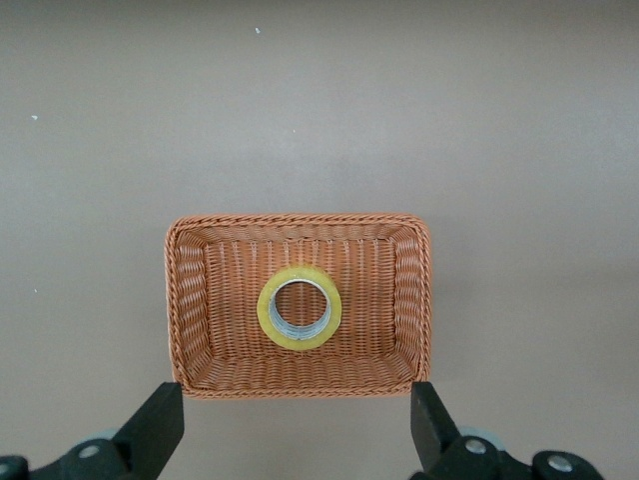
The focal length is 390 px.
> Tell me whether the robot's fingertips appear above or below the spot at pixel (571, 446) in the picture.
In the picture, the robot's fingertips are above the spot at pixel (571, 446).
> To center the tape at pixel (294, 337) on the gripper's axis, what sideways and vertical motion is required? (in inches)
To line the gripper up with the tape at pixel (294, 337) in its own frame, it should move 1.1 inches to the left and 3.7 inches down.
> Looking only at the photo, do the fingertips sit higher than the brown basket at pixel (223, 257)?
No.
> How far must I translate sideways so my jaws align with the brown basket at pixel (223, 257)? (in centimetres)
Centering the tool tip on the brown basket at pixel (223, 257) calls for a sideways translation of 13.3 centimetres to the left.
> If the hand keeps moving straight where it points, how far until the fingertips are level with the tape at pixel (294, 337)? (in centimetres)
The along-axis distance from the fingertips to the tape at pixel (294, 337) works out to 35.2 centimetres.
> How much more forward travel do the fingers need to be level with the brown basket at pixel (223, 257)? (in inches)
To be level with the brown basket at pixel (223, 257), the gripper must still advance 15.4 inches.
